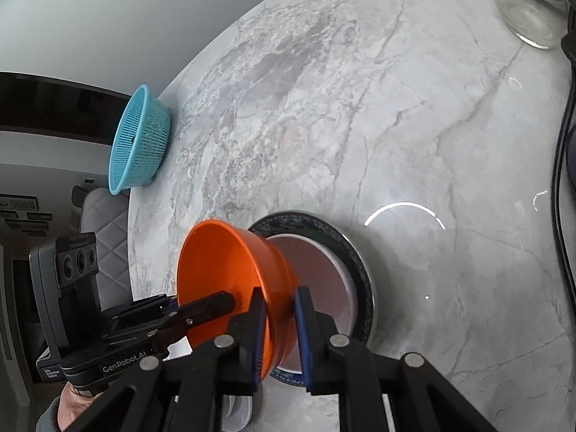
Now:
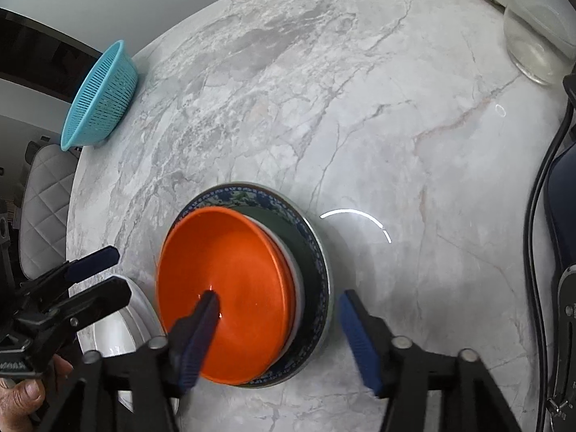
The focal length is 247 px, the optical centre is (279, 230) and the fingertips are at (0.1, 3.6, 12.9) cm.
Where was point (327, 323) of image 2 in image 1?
[374, 324]
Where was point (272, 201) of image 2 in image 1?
[316, 224]
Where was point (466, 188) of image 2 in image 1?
[489, 178]
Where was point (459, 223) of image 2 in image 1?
[488, 213]
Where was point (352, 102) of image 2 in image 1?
[373, 114]
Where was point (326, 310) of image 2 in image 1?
[371, 313]
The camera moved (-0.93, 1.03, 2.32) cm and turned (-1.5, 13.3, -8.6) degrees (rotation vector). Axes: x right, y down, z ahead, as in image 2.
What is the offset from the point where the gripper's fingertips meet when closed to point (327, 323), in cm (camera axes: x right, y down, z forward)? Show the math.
In image 1: (374, 324)
Lens distortion: too large to triangulate
Depth by eye ≈ 13.5 cm
Right of the camera ≈ 2.8 cm
Down from the camera ≈ 5.4 cm
Offset = (right, down, depth) − fingertips = (2.8, 5.4, 13.5) − (0.1, 3.6, 12.9) = (2.7, 1.8, 0.6) cm
Between the fingers? no
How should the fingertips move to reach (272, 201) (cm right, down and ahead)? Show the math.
In image 1: (316, 224)
Lens distortion: small
Without the rotation = (316, 224) rotated by (1.5, -13.3, 8.6) degrees = (260, 219)
Disparity in y = 219 − 201 = 18 px
Pixels from centre = 219 − 230 = -11 px
Depth = (focal length × move down − pixels from centre × move ahead) / disparity = (247 × 1.03 − (-11) × 2.32) / 18 = (254.41 − (-25.52)) / 18 = 279.93 / 18 = 15.6 cm
Right of the camera = (x − centre x) × depth / focal length = (272 − 279) × 15.6 / 247 = -0.4 cm
Down from the camera = (y − centre y) × depth / focal length = (201 − 230) × 15.6 / 247 = -1.8 cm
Offset = (right, down, depth) − fingertips = (-0.4, -1.8, 15.6) − (0.1, 3.6, 12.9) = (-0.5, -5.4, 2.7) cm
Between the fingers? no
